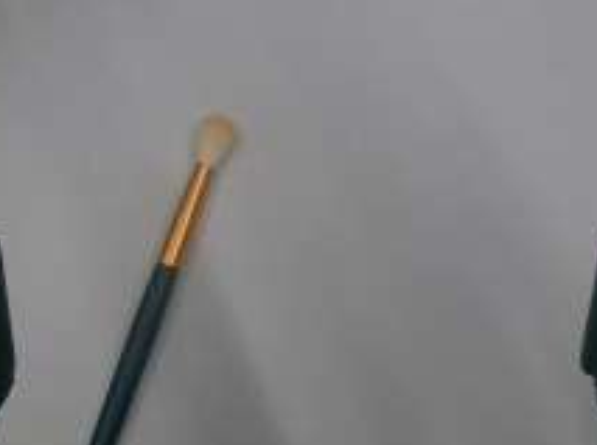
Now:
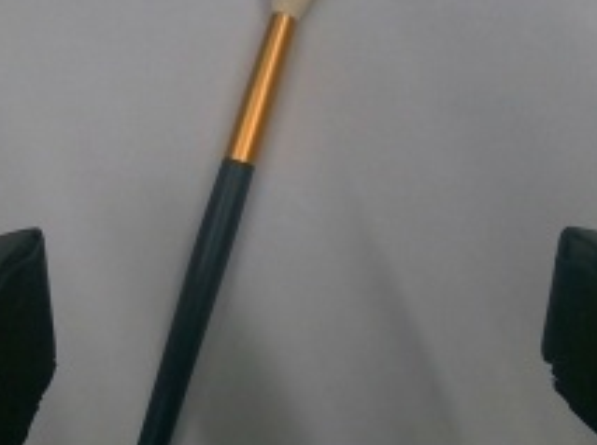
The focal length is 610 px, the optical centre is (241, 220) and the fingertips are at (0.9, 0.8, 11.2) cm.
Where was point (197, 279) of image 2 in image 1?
[133, 348]
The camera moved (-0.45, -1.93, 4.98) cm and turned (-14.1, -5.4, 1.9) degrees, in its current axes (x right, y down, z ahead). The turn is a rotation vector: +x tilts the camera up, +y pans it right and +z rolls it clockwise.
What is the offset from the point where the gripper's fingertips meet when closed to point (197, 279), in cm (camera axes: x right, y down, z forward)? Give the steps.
Match in image 1: (133, 348)
Lens distortion: small
With the camera's turn undone = (133, 348) rotated by (14.1, 5.4, -1.9) degrees = (195, 198)
Disparity in y = 198 - 279 = -81 px
Pixels from centre = 198 - 220 = -22 px
Depth = (focal length * move down - pixels from centre * move ahead) / disparity = (610 * (-1.93) - (-22) * 4.98) / (-81) = (-1177.3 - (-109.56)) / (-81) = -1067.74 / (-81) = 13.2 cm
Right of the camera = (x - centre x) * depth / focal length = (197 - 241) * 13.2 / 610 = -1.0 cm
Down from the camera = (y - centre y) * depth / focal length = (279 - 220) * 13.2 / 610 = 1.3 cm
From the fingertips = (right, down, depth) - fingertips = (-1.0, 1.3, 13.2) - (0.9, 0.8, 11.2) = (-1.9, 0.5, 2.0) cm
Between the fingers? no
